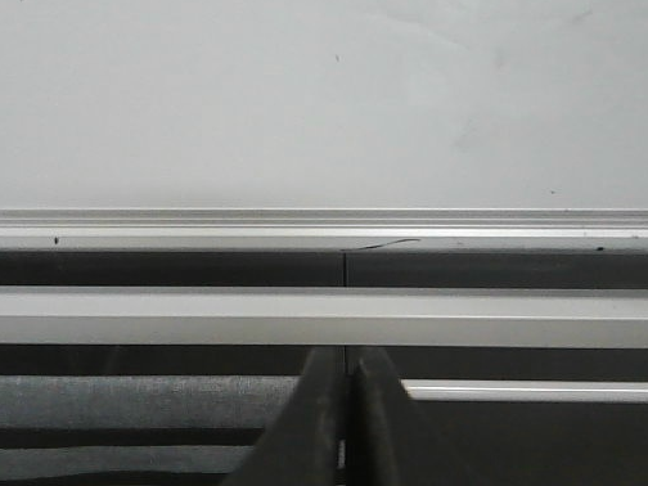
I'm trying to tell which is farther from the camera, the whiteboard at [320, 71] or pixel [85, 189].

pixel [85, 189]

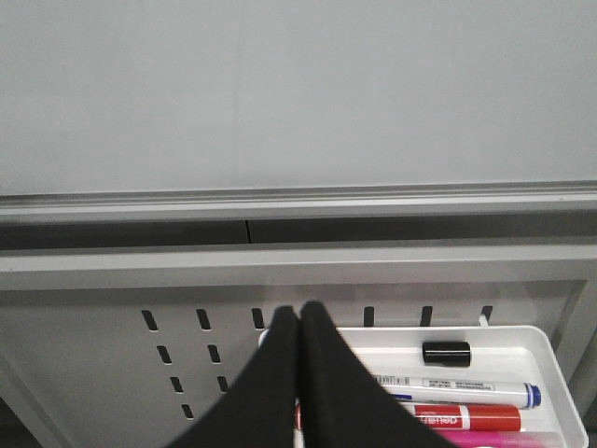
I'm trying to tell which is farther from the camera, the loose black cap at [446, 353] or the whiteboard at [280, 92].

loose black cap

